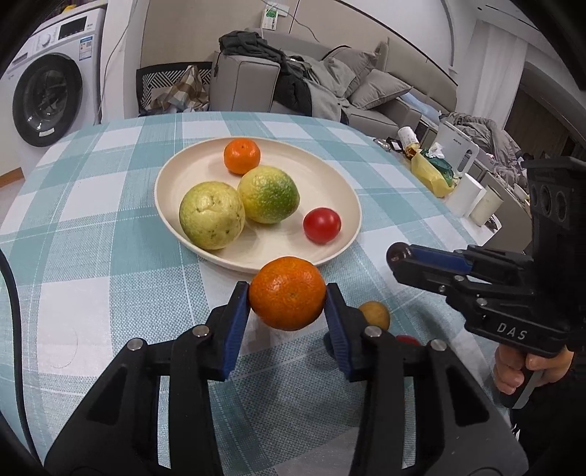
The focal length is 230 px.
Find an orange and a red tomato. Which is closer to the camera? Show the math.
Orange: pixel (288, 291), depth ≈ 10.5 cm
Red tomato: pixel (322, 223), depth ≈ 18.4 cm
Comparison: 10.5 < 18.4
Closer to the camera: orange
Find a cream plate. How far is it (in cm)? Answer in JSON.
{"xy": [320, 184], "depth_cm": 26.3}
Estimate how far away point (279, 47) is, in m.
1.171
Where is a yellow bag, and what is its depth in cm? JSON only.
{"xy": [422, 169], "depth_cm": 57.6}
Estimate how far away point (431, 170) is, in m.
0.554
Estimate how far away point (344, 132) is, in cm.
46.9
